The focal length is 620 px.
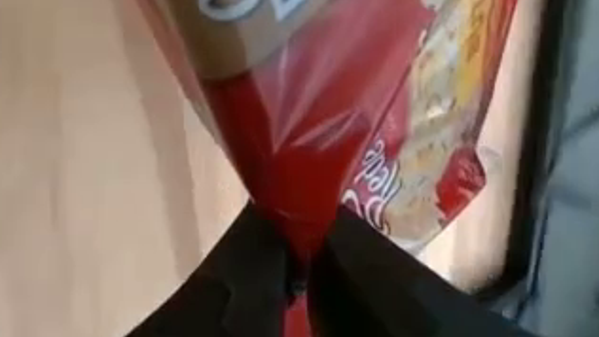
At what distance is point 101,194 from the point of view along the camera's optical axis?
0.236 m

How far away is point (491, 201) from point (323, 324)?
0.364 meters

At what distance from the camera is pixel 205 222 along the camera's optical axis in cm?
27.6

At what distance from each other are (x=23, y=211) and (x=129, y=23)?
0.258 ft

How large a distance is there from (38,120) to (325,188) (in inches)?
6.02

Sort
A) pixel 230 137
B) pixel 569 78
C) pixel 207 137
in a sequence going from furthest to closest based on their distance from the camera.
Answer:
pixel 569 78 > pixel 207 137 > pixel 230 137

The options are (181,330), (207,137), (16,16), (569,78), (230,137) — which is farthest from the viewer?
(569,78)

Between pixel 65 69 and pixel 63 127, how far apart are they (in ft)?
0.072

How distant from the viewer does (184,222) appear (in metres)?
0.268

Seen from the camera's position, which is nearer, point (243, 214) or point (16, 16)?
point (243, 214)

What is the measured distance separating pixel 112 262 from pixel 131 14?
103 mm

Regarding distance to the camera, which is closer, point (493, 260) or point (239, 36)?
point (239, 36)

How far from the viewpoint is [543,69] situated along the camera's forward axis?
407 mm

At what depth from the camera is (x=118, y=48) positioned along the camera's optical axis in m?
0.217

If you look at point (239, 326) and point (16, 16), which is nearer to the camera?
point (239, 326)

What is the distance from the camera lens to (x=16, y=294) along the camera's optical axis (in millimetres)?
228

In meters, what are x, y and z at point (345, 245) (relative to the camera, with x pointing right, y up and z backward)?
(0.006, -0.010, -0.085)

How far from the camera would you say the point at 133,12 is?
0.708 ft

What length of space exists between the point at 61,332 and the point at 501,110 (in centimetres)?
29.1

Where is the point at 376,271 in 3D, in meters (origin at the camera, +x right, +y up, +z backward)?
(0.009, -0.012, -0.077)

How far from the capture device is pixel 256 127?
3.18 inches

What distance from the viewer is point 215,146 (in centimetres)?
26.4

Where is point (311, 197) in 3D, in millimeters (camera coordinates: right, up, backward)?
(2, -4, -90)
